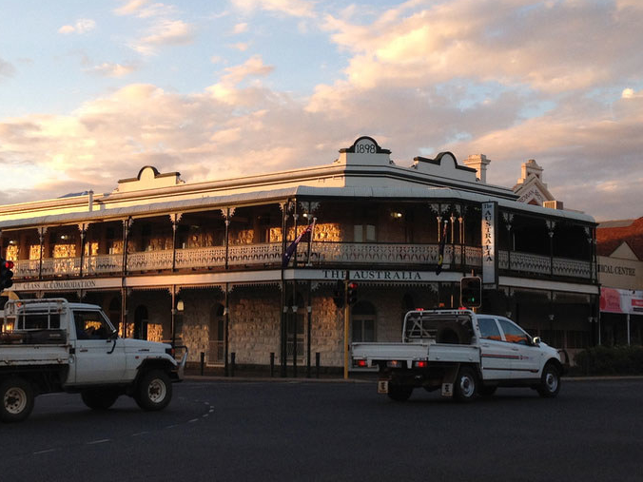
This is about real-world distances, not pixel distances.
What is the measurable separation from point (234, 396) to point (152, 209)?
20482 millimetres

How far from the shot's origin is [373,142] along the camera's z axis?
143ft

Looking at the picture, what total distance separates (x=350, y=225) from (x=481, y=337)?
1998 centimetres

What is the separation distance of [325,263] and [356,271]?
1215 mm

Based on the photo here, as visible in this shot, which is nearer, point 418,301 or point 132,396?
point 132,396

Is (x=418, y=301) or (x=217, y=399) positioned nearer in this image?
(x=217, y=399)

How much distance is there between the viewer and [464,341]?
22.6m

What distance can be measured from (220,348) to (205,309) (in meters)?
1.97

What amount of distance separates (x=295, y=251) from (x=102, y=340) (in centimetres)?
1969

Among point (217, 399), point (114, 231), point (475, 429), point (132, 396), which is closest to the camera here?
point (475, 429)

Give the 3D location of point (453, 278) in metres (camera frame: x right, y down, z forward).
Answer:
(5.12, 1.44, 39.48)

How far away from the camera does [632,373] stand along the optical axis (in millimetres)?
40892

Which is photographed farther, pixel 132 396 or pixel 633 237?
pixel 633 237

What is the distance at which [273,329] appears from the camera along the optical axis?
4255 centimetres

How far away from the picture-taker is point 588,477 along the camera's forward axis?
34.4ft

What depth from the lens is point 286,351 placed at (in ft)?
135

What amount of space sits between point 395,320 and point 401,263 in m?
2.95

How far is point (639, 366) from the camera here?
41.2 meters

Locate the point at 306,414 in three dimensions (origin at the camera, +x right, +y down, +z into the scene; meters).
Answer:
(-0.28, 3.23, 18.92)

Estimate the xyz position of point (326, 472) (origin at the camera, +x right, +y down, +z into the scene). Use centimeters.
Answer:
(5, 247, 1082)

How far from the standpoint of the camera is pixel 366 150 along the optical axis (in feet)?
143

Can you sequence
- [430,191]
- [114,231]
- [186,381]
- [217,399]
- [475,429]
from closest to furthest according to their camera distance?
[475,429]
[217,399]
[186,381]
[430,191]
[114,231]

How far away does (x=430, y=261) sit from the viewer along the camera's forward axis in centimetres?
3977
